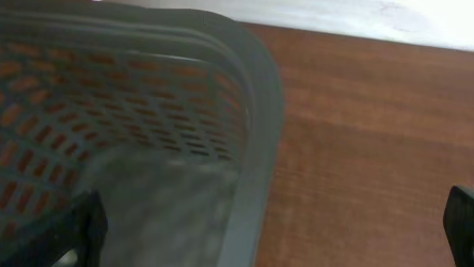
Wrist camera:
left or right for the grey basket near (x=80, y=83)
Left.
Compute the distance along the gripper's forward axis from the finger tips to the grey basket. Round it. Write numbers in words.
Eight inches.
